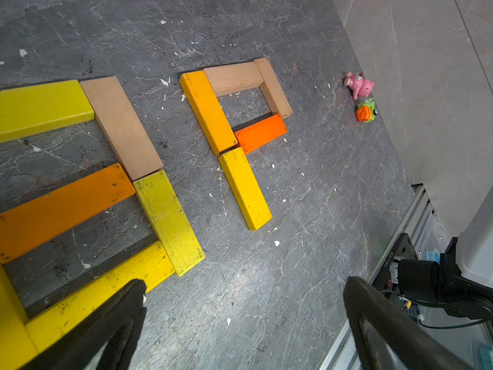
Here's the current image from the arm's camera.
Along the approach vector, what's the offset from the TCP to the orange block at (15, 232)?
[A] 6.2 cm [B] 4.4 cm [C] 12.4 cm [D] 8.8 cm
[B]
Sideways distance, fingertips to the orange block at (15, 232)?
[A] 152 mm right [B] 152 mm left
[B]
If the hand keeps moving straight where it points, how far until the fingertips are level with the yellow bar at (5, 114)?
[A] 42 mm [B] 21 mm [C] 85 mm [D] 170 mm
[C]
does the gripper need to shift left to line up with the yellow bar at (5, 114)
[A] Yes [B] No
[A]
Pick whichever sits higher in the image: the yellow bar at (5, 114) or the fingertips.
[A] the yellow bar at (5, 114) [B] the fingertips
[A]
